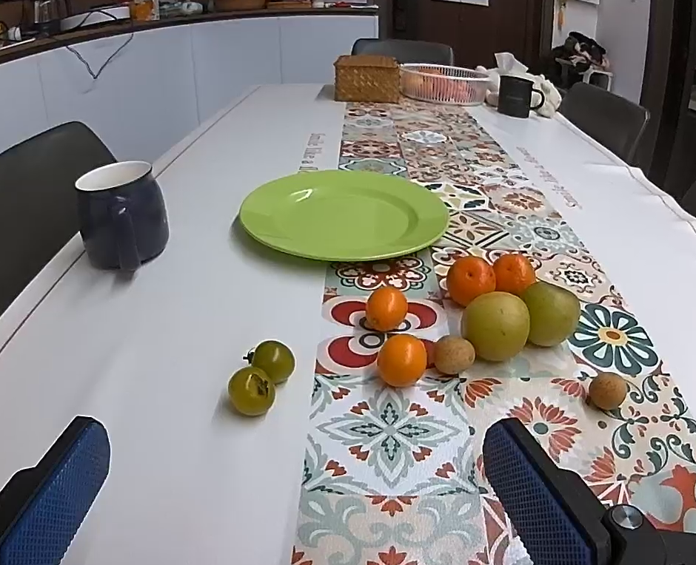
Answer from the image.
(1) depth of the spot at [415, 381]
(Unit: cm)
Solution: The depth is 29 cm.
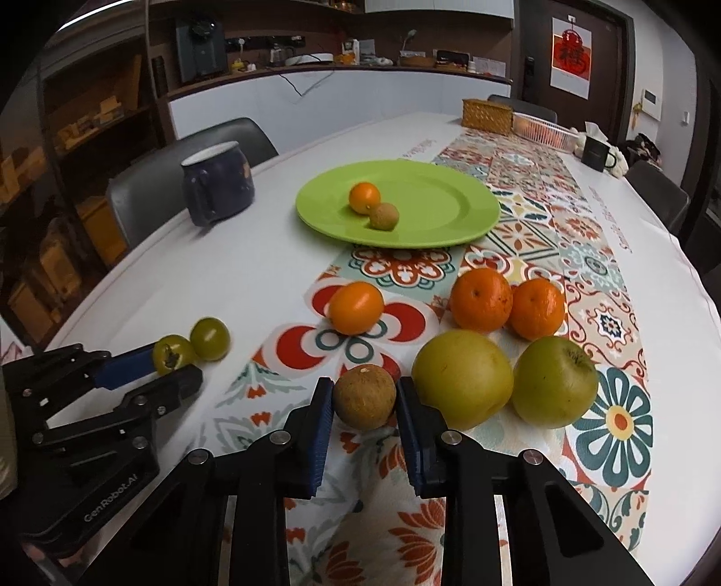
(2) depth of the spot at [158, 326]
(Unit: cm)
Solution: The depth is 19 cm.
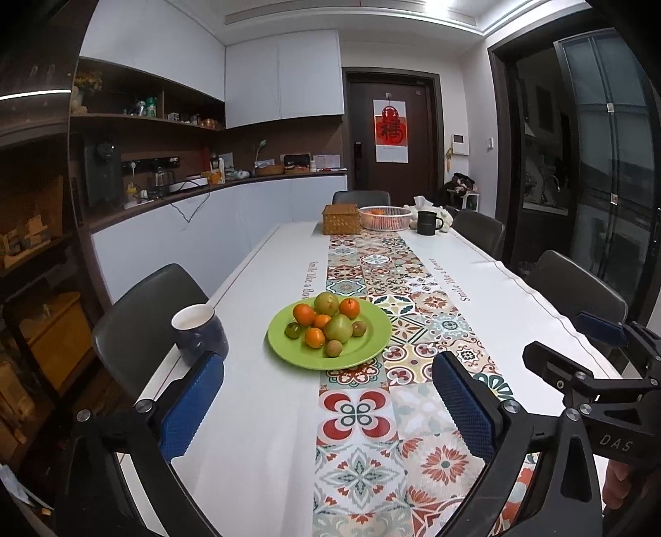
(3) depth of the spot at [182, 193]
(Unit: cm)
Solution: The depth is 120 cm.
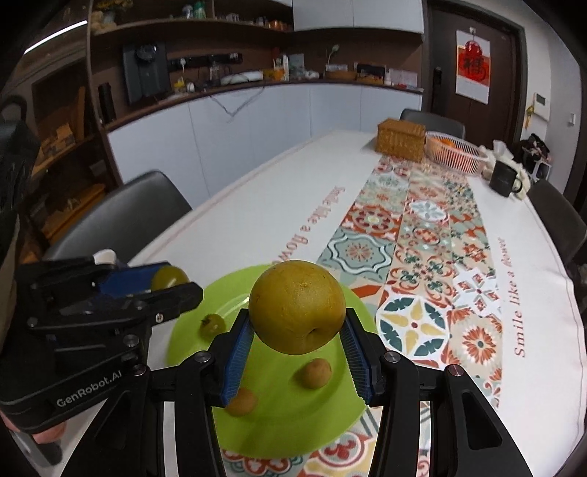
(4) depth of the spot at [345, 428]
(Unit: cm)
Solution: The depth is 14 cm.
